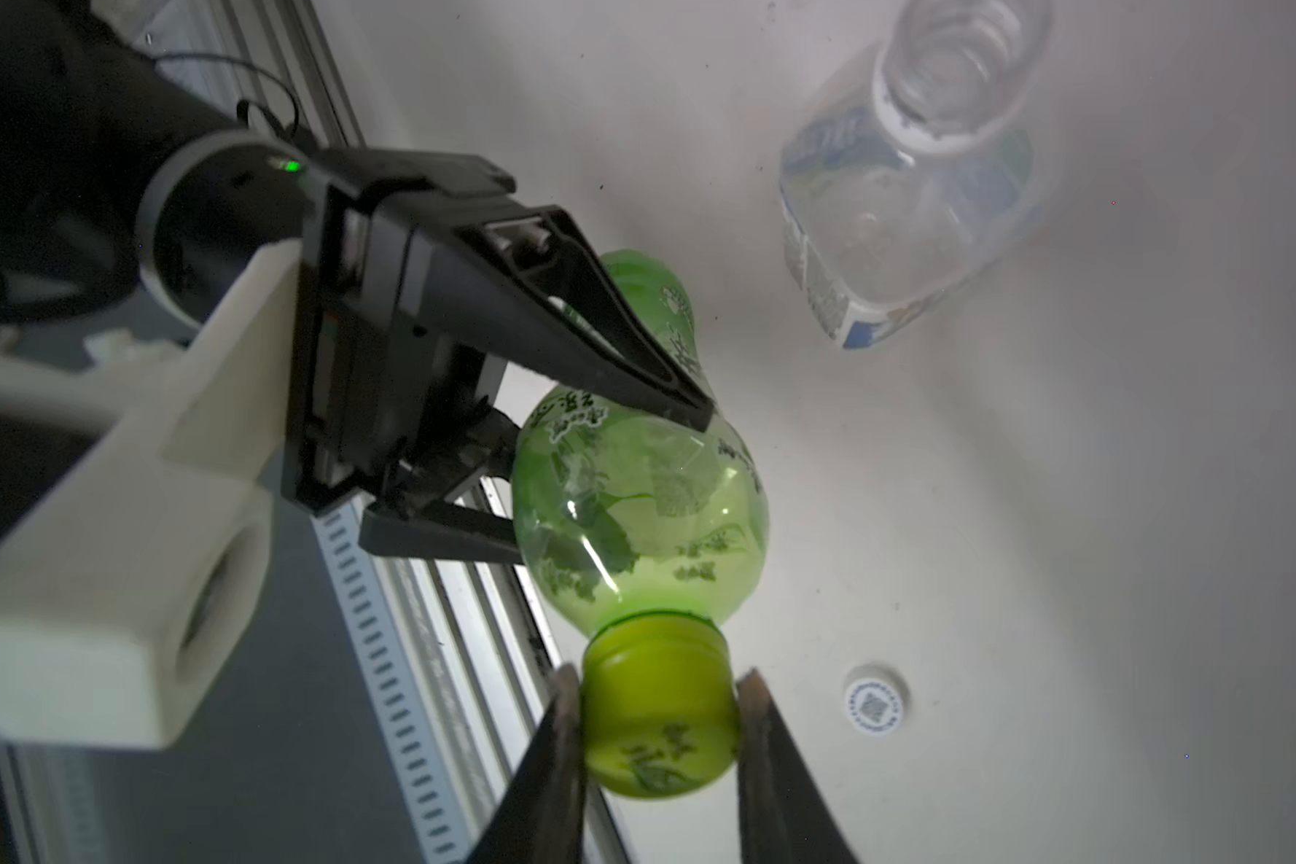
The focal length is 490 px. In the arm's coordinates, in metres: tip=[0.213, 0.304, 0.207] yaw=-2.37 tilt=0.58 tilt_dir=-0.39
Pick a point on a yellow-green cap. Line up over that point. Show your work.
Yellow-green cap: pixel (660, 713)
Where the gripper would land: (661, 703)
Error right in the image ~ 0.003 m
Error up in the image ~ 0.005 m, ignoring height (the point only appears below the landing spot because of the viewpoint)
Image right, in the arm's axes = (cos(yaw), sin(yaw)) = (cos(-2.37), sin(-2.37)) = (-0.717, -0.697)
Image up, in the arm's axes = (-sin(yaw), cos(yaw)) = (0.697, -0.717)
Move = error right * image right + error up * image up = 0.003 * (-0.717, -0.697) + 0.005 * (0.697, -0.717) = (0.001, -0.006) m
Goal = tip + move = (0.213, 0.304) + (0.001, -0.006) = (0.214, 0.298) m
Distance to move = sqrt(0.001**2 + (-0.006)**2) = 0.006 m
Lined up before moving (within 0.02 m)? 0.006 < 0.02, so yes
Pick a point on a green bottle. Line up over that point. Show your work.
Green bottle: pixel (641, 510)
Where the gripper would land: (661, 703)
Error right in the image ~ -0.007 m
Error up in the image ~ 0.033 m
Image right, in the arm's axes = (cos(yaw), sin(yaw)) = (cos(-2.37), sin(-2.37)) = (-0.717, -0.697)
Image up, in the arm's axes = (-sin(yaw), cos(yaw)) = (0.697, -0.717)
Move = error right * image right + error up * image up = -0.007 * (-0.717, -0.697) + 0.033 * (0.697, -0.717) = (0.028, -0.019) m
Goal = tip + move = (0.213, 0.304) + (0.028, -0.019) = (0.241, 0.285) m
Distance to move = sqrt(0.028**2 + (-0.019)**2) = 0.034 m
Lined up before moving (within 0.02 m)? 0.034 >= 0.02, so no
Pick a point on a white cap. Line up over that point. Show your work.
White cap: pixel (874, 701)
Where the gripper would land: (661, 703)
Error right in the image ~ 0.068 m
Error up in the image ~ -0.080 m
Image right, in the arm's axes = (cos(yaw), sin(yaw)) = (cos(-2.37), sin(-2.37)) = (-0.717, -0.697)
Image up, in the arm's axes = (-sin(yaw), cos(yaw)) = (0.697, -0.717)
Move = error right * image right + error up * image up = 0.068 * (-0.717, -0.697) + (-0.080) * (0.697, -0.717) = (-0.105, 0.010) m
Goal = tip + move = (0.213, 0.304) + (-0.105, 0.010) = (0.108, 0.314) m
Distance to move = sqrt((-0.105)**2 + 0.010**2) = 0.105 m
Lined up before moving (within 0.02 m)? 0.105 >= 0.02, so no
